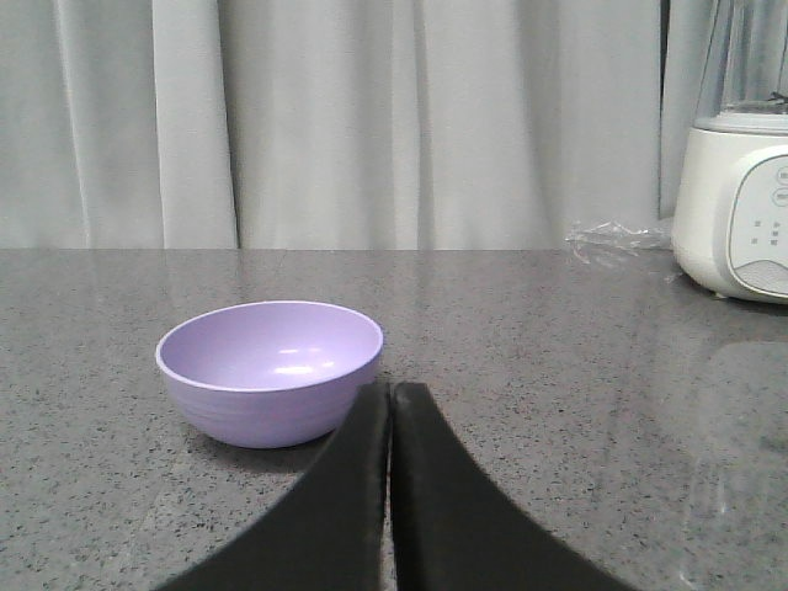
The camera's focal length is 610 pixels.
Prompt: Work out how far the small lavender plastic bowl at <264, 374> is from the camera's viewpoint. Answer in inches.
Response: 16.3

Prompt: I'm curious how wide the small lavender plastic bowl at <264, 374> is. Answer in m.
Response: 0.114

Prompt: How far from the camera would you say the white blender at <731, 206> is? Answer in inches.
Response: 22.4

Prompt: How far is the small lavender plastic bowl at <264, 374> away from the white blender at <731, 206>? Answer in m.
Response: 0.448

